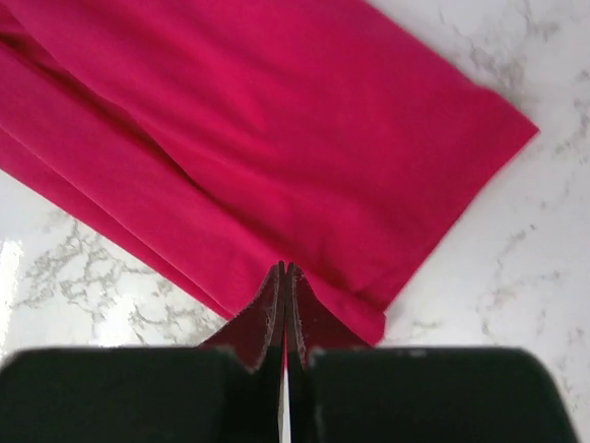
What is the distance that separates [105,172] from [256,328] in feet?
0.575

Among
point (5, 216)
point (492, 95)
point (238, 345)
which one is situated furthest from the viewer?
point (5, 216)

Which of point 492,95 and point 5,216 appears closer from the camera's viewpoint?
point 492,95

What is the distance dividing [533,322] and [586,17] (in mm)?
160

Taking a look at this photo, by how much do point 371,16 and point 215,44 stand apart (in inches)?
3.08

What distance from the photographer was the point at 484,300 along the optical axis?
23.1cm

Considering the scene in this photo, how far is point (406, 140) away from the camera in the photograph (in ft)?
0.671

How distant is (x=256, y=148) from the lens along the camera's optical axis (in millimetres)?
214

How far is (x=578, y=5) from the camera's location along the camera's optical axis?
0.181 m

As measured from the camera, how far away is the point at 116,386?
32 mm

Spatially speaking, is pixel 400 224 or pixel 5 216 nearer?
pixel 400 224

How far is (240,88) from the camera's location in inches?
8.12

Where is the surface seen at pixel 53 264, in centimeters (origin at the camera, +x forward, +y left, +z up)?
(26.7, 16.5, -2.9)

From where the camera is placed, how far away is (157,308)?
10.45 inches

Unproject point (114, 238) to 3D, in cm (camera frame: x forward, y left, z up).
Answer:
(24.4, 11.2, -1.0)

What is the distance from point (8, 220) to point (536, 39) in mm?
327

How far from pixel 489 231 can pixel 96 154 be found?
222 millimetres

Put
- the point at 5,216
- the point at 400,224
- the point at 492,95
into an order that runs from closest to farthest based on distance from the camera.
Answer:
the point at 492,95 < the point at 400,224 < the point at 5,216

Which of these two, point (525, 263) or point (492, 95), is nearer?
point (492, 95)

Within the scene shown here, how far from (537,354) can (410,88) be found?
17.4 cm

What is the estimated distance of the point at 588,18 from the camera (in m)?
0.182

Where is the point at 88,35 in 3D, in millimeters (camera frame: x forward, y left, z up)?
(205, 108, 98)

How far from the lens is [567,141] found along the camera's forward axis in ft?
0.652
